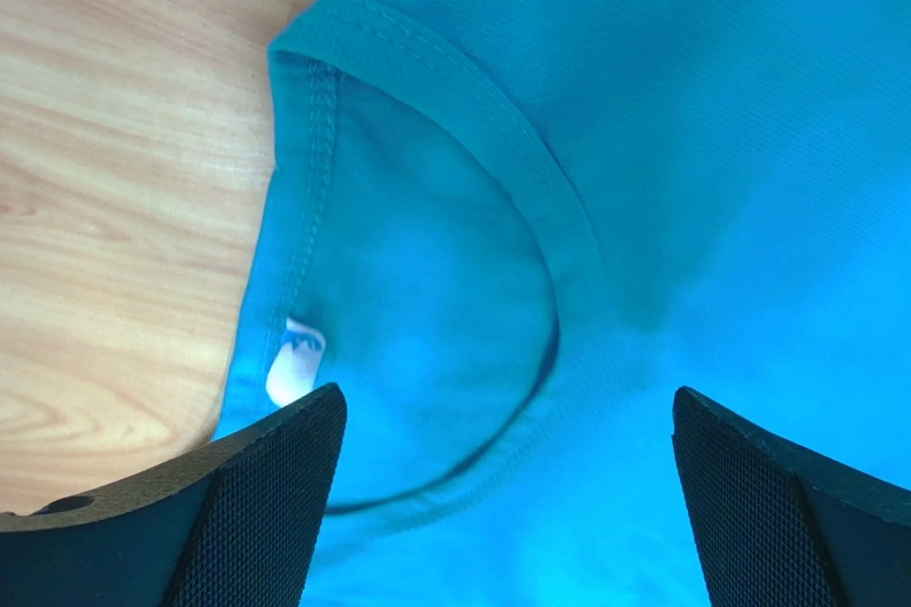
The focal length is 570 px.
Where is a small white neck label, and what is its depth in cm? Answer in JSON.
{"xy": [289, 383], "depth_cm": 16.1}
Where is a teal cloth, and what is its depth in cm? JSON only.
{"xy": [621, 200], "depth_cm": 13.7}
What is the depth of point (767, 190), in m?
0.137
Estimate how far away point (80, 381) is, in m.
0.160
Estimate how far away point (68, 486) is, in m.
0.188
